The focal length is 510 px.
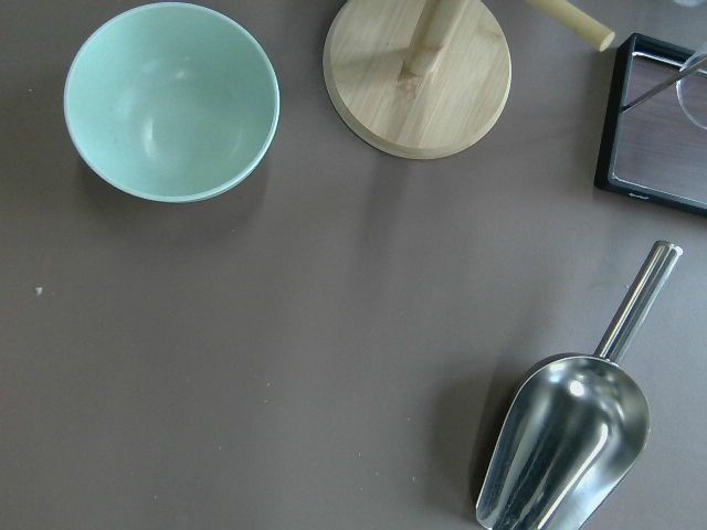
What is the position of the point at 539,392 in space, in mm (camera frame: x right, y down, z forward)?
(131, 92, 362)

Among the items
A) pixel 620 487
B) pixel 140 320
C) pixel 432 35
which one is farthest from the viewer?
pixel 620 487

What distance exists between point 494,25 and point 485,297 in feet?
0.712

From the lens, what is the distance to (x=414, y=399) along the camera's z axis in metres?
0.378

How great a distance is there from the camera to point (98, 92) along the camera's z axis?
1.117 ft

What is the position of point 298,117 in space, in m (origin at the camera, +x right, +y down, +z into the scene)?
(-0.043, -0.113, 0.394)

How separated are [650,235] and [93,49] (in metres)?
0.433

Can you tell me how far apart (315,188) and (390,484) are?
0.225m

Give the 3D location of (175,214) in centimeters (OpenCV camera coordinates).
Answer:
(-13.2, -3.6, 37.5)

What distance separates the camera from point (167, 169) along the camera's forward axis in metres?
0.367

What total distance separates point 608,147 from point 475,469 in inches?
10.73

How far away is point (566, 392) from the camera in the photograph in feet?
1.211

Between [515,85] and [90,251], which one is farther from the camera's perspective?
[515,85]

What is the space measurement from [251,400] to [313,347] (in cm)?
5.7

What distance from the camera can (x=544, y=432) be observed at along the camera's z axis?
36.5 centimetres

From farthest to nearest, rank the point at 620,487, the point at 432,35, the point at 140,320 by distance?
1. the point at 620,487
2. the point at 140,320
3. the point at 432,35

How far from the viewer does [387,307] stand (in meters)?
0.384

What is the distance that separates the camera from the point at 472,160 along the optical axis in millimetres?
406

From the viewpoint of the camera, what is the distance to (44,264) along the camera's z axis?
0.361 meters

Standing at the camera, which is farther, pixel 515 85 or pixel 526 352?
pixel 515 85

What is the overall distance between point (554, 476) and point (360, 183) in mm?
255

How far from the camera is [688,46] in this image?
439 millimetres
